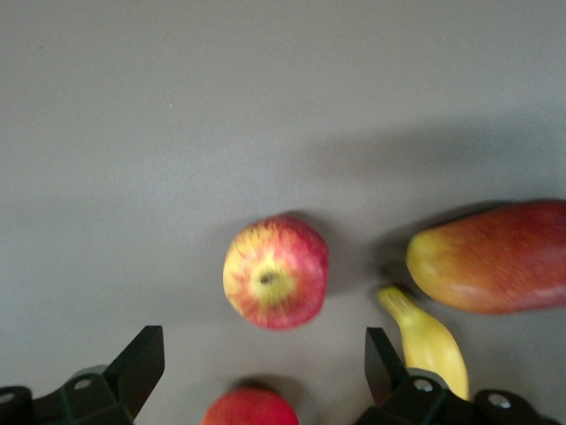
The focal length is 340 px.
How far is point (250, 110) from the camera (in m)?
0.257
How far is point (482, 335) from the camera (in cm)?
25.2
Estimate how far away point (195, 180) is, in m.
0.271
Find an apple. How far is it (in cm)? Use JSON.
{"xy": [276, 265], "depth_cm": 20.5}
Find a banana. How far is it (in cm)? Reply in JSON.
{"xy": [431, 349], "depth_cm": 23.1}
